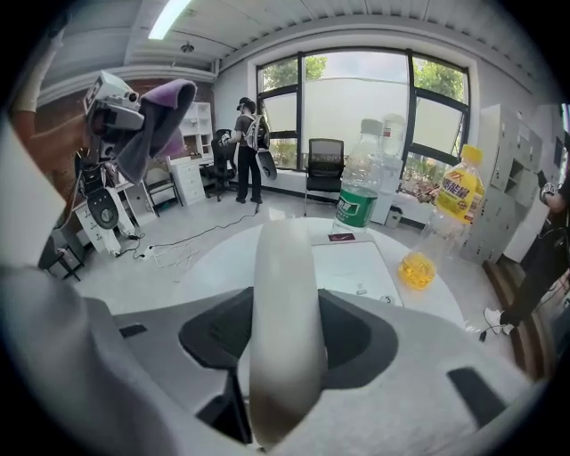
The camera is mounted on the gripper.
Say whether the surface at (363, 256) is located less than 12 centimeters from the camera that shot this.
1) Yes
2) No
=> 2)
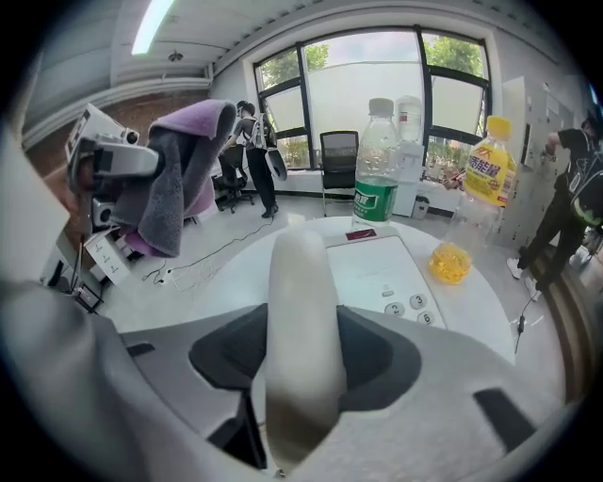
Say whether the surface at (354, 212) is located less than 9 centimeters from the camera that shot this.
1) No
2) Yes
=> 1)
